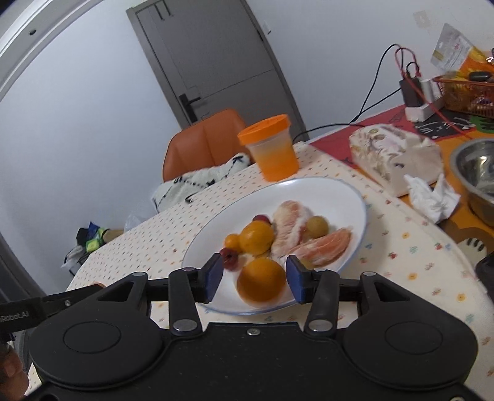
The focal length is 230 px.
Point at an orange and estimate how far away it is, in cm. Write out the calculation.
Pixel: (256, 237)
Endpoints: (249, 253), (264, 221)
Apparent span = sqrt((264 - 249)^2 + (253 - 221)^2) = 35 px
Real span: about 3.8 cm
Distance from the camera = focal length * real span / apparent span = 230 * 3.8 / 35 = 25.0 cm
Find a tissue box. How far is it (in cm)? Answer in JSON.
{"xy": [388, 152], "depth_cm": 22.9}
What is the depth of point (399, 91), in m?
0.653
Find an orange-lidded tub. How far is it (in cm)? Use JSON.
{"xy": [268, 141], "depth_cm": 39.2}
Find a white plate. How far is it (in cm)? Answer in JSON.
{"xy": [330, 198], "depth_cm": 25.6}
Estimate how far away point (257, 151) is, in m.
0.413
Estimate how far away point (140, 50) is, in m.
1.301
